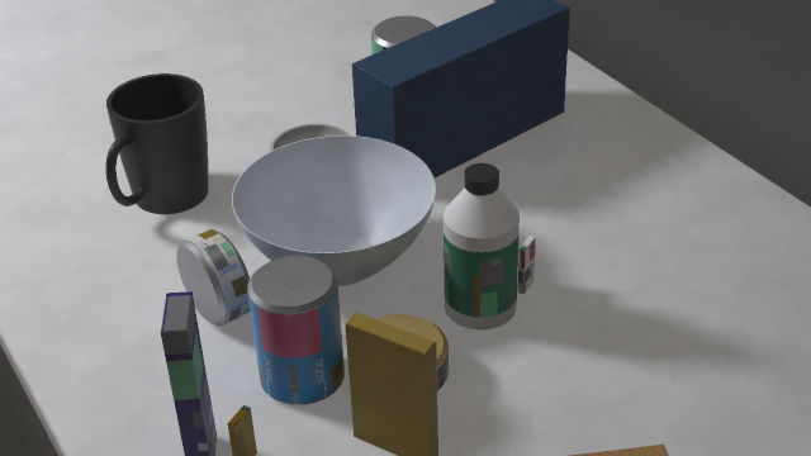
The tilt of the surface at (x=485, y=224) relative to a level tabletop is 55 deg.
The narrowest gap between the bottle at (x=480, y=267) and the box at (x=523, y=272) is 0.006 m.
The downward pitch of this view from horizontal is 37 deg.
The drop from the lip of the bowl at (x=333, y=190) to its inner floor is 0.083 m.
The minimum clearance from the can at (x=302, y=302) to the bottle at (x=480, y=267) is 0.113 m.
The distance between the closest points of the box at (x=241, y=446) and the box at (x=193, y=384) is 0.017 m.
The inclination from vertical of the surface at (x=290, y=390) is 0 deg.
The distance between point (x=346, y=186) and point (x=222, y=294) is 0.210 m.
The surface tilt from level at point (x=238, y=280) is 65 deg.
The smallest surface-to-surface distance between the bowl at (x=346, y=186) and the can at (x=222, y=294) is 0.017 m.
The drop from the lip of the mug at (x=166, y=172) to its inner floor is 0.111 m.
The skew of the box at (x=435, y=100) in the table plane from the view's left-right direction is 40 deg.
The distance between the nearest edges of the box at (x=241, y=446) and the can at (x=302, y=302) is 0.055 m.
